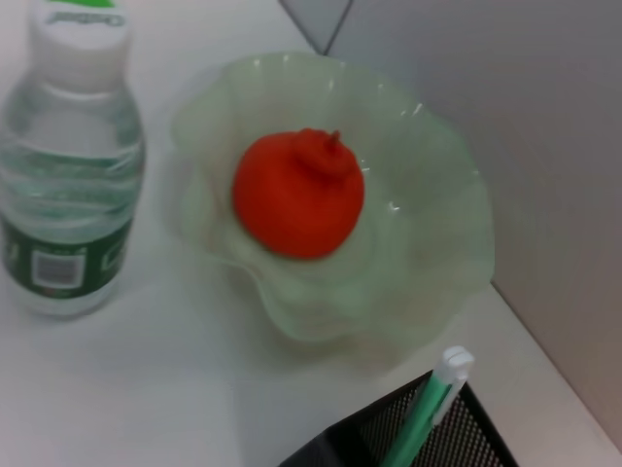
(1) For the point at (x=185, y=85) and the point at (x=373, y=377), whose distance to the camera is larger?
Solution: The point at (x=185, y=85).
(2) In three-dimensional space, how far apart are the point at (x=246, y=96) and the point at (x=373, y=377), in centimeters?
Solution: 19.6 centimeters.
(3) How far is the point at (x=526, y=341) away from the point at (x=287, y=252), in centimeters?
Solution: 19.0 centimeters.
(4) From the camera, how far is the point at (x=246, y=96), in centimeters?
Solution: 38.4 centimeters.
(5) What's the distance to the point at (x=561, y=137) from the camera position, in centimeters?
Solution: 36.7 centimeters.
(6) How far is the point at (x=561, y=137) to the point at (x=185, y=85), in centimeters?
Solution: 26.2 centimeters.
